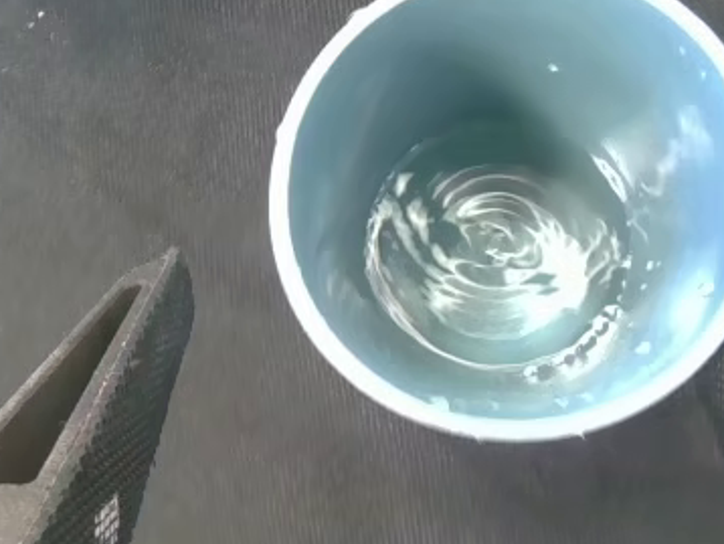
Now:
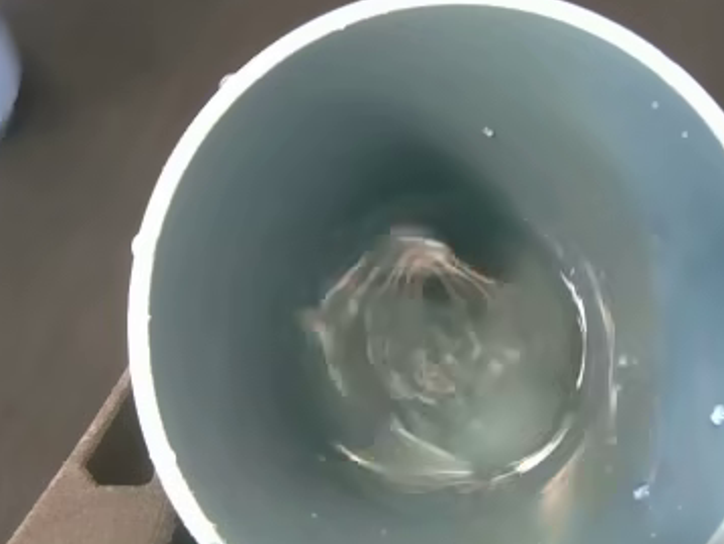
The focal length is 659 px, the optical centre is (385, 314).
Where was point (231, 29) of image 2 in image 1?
out of view
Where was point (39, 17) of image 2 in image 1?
out of view
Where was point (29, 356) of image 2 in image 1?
[182, 142]
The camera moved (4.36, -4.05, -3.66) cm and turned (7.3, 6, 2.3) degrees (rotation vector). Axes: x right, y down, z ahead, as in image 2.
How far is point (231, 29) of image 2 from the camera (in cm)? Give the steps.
Same point in image 1: out of view, so can't triangulate
Depth ~ 26.1 cm
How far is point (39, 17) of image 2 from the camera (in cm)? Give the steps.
Same point in image 1: out of view, so can't triangulate
Depth ~ 26.1 cm
